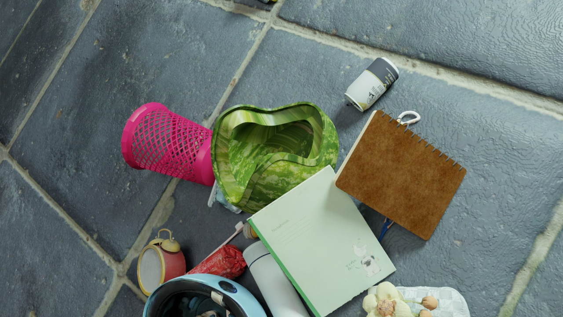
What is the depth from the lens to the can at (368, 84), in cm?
88.9
